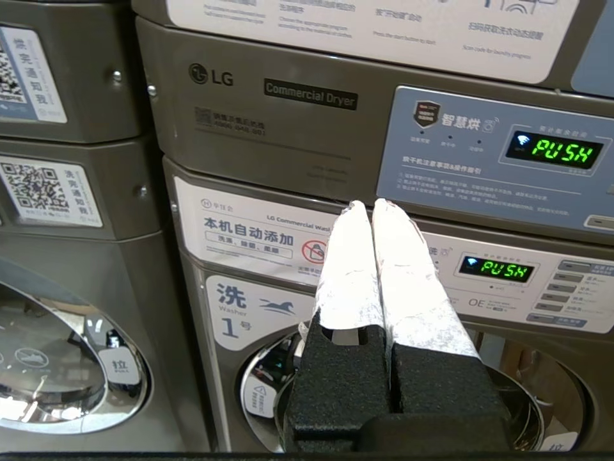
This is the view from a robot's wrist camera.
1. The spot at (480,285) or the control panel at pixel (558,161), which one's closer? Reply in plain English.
Checking the control panel at pixel (558,161) against the spot at (480,285), the one with less depth is the control panel at pixel (558,161).
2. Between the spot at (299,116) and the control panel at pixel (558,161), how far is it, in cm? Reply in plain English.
Going straight from the control panel at pixel (558,161) to the spot at (299,116) covers 21.4 centimetres.
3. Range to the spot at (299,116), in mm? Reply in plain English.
In this image, the depth of the spot at (299,116) is roughly 346 millimetres.
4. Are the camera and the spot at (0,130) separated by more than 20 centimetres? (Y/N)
Y
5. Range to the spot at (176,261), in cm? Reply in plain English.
Relative to the camera, the spot at (176,261) sits at a depth of 59.7 centimetres.
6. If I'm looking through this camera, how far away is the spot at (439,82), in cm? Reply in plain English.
The spot at (439,82) has a depth from the camera of 30.3 centimetres.
